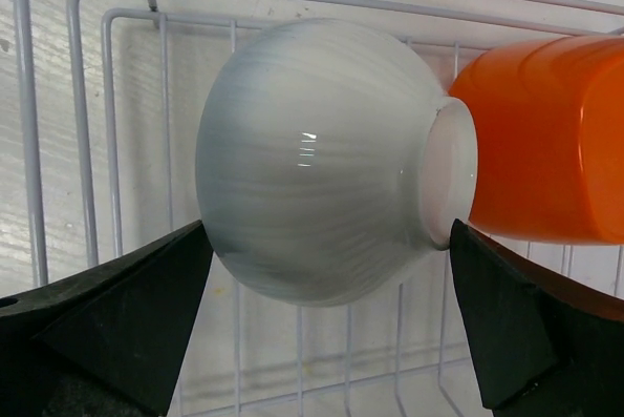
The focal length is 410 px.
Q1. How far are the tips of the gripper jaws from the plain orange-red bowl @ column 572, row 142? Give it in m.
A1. 0.10 m

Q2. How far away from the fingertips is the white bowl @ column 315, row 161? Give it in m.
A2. 0.03 m

